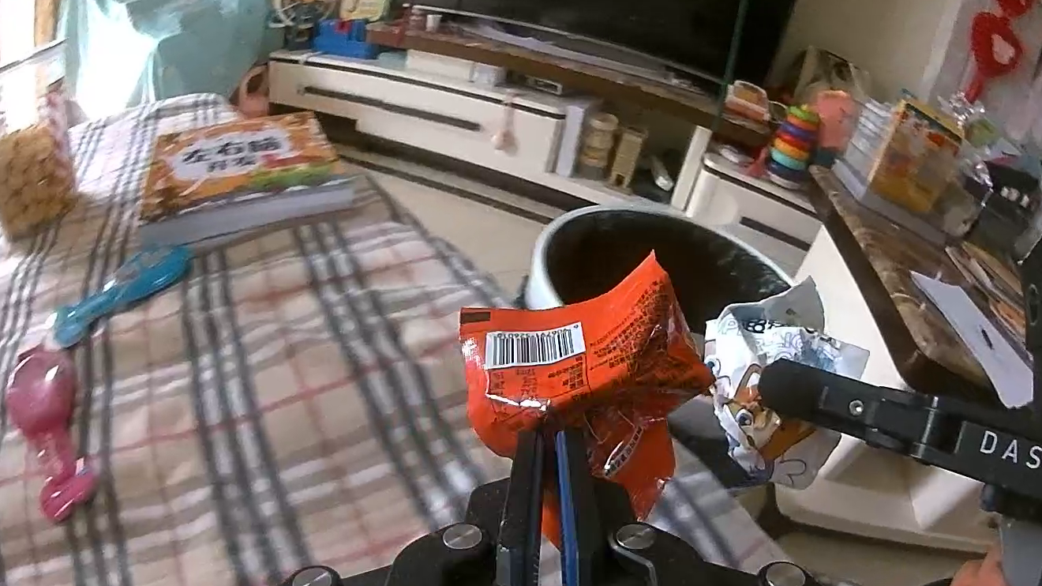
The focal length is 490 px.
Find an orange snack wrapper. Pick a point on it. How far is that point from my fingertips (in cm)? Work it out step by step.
Where the fingertips would meet: at (542, 447), depth ~ 13.1 cm
Orange snack wrapper: at (579, 358), depth ~ 12.7 cm
Forward = object depth - fingertip depth = 12.7 - 13.1 = -0.4 cm
Right of the fingertips ~ 1.0 cm
Down from the fingertips ~ -2.5 cm
Straight-line distance = sqrt(forward**2 + right**2 + down**2) = sqrt((-0.4)**2 + 1.0**2 + (-2.5)**2) = 2.7 cm
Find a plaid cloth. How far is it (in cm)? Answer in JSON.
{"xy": [252, 393], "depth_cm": 19.1}
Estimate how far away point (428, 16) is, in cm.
134.5
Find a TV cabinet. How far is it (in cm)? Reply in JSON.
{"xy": [489, 117], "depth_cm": 134.0}
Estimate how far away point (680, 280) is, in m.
0.390
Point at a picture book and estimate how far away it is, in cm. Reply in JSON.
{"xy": [240, 176], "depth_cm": 29.3}
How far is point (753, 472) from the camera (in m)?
0.173
